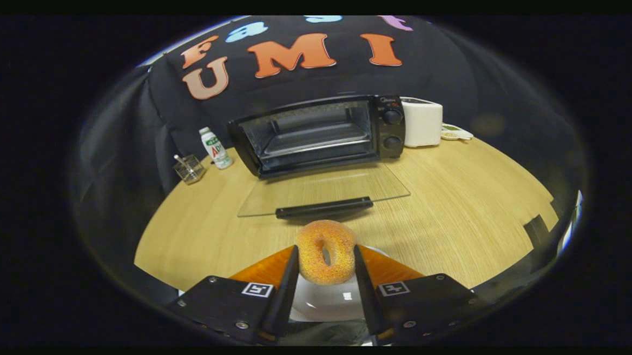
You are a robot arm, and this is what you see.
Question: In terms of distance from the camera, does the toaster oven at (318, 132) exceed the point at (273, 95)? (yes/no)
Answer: no

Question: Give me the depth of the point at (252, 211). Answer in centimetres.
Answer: roughly 32.9 cm

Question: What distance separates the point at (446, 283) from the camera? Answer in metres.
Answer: roughly 0.054 m

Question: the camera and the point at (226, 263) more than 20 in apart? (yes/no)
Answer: no

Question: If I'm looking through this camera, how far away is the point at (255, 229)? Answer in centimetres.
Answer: roughly 28.4 cm

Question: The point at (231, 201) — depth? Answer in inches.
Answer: roughly 14.7 in

